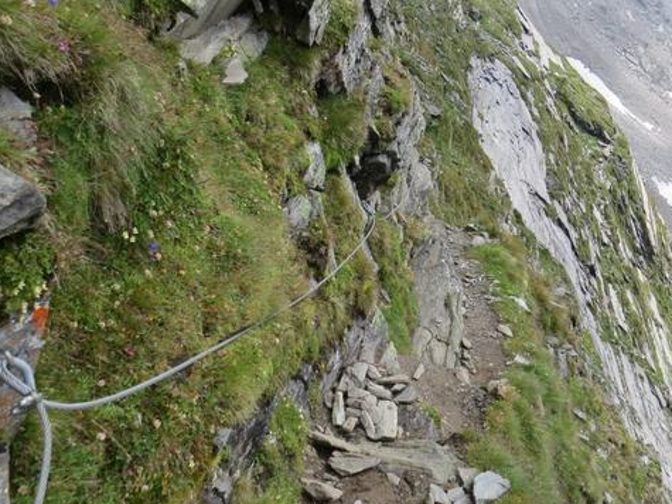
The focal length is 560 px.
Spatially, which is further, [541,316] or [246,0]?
[541,316]

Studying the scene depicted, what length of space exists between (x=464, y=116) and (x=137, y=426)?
96.8 feet

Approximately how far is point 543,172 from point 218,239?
116 ft

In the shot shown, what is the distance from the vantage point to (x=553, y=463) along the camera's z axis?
1223 centimetres

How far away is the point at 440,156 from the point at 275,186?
18145 mm

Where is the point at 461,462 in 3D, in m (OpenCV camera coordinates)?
(2.27, 3.77, 9.93)

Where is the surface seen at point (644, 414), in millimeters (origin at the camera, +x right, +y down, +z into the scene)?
(16622, 8730, 29080)

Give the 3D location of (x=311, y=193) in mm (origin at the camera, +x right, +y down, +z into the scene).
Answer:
(-434, -1098, 10500)

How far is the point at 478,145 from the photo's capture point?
30870 mm

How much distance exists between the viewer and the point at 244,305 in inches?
282

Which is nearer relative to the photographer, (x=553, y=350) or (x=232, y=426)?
(x=232, y=426)

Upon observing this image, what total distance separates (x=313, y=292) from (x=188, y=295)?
2737 millimetres

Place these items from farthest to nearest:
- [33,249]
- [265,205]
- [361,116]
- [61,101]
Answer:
[361,116] > [265,205] > [61,101] > [33,249]

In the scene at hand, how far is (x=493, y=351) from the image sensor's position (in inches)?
586

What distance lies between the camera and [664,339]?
43.6 metres

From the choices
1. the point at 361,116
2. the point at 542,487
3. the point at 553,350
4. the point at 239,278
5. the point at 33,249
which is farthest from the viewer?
the point at 553,350

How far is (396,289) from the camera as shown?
13.8 m

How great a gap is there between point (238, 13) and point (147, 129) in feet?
17.7

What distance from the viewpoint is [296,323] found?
831 centimetres

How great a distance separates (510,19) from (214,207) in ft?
206

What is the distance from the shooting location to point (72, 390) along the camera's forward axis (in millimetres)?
5049

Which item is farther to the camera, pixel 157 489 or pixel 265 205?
pixel 265 205

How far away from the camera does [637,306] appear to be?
4048cm
